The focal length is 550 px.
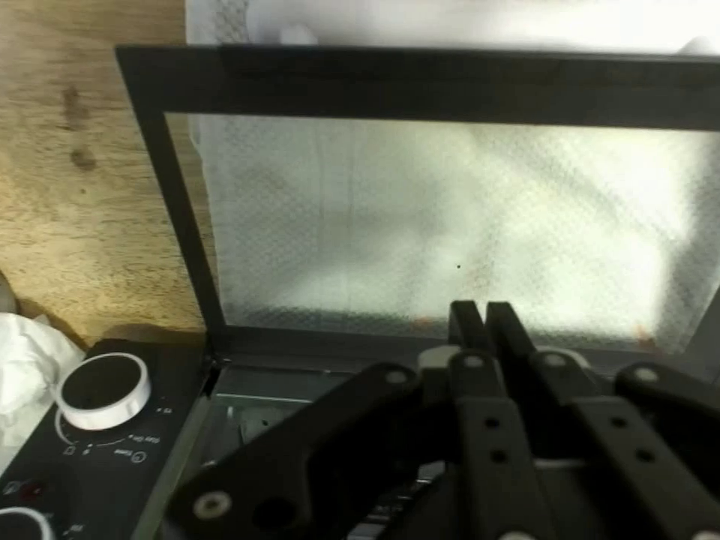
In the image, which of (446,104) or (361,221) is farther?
(361,221)

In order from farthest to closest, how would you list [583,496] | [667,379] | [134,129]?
[134,129]
[667,379]
[583,496]

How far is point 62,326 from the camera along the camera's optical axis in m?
0.366

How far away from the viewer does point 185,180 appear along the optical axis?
245mm

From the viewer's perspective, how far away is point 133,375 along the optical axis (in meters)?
0.289

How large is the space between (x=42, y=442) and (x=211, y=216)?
13.7 cm

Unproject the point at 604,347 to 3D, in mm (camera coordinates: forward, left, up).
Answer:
(306, -138, -44)

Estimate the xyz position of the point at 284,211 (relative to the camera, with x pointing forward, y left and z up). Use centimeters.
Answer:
(29.3, 4.0, 3.1)

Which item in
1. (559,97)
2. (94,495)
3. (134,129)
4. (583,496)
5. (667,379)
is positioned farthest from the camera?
(134,129)

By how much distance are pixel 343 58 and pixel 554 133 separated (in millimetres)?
109

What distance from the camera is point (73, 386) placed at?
0.930 feet

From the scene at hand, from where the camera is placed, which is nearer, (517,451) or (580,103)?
(517,451)

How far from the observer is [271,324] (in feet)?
1.091

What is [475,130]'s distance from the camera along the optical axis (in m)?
0.256

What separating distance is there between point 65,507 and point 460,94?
243 millimetres

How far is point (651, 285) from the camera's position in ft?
0.931

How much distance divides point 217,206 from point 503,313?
0.618 feet

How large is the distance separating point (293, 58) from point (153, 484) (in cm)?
20.1

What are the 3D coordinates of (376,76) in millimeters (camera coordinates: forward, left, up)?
(200, -6, 71)

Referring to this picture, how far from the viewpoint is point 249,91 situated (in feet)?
0.693

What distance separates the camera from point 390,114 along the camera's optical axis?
208 millimetres

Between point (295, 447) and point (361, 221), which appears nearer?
point (295, 447)

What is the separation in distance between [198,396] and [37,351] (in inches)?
4.19
